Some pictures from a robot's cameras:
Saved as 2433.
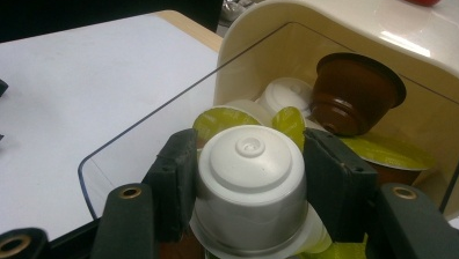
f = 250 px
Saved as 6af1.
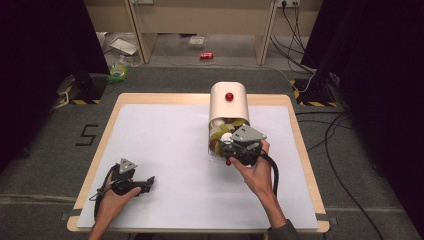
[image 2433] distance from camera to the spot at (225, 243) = 3.4 inches.
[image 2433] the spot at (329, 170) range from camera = 3.1 inches.
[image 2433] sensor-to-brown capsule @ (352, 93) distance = 5.4 inches.
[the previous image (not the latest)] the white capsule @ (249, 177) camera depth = 3.2 inches.
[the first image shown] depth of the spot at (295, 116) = 5.5 inches.
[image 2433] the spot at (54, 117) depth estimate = 11.7 inches.
